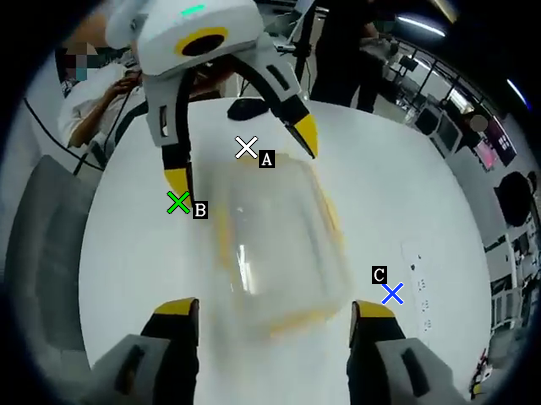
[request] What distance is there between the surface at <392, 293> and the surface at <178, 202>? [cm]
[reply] 36.0 centimeters
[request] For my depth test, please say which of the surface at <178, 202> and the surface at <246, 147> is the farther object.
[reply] the surface at <246, 147>
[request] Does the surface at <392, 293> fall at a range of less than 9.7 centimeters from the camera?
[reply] no
